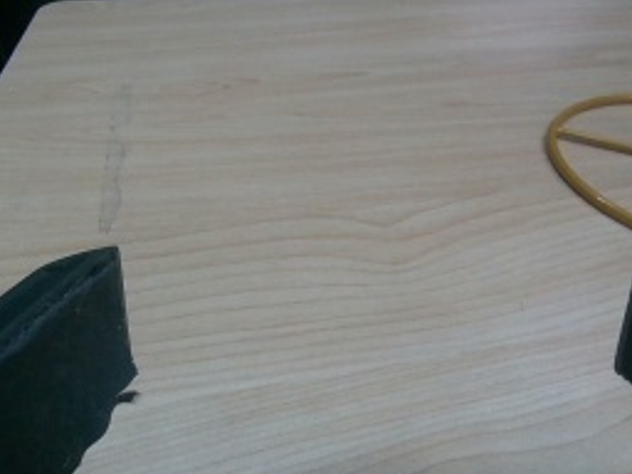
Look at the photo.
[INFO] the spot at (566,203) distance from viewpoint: 10 inches
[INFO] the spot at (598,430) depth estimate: 6 inches
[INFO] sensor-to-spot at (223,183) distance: 10 inches
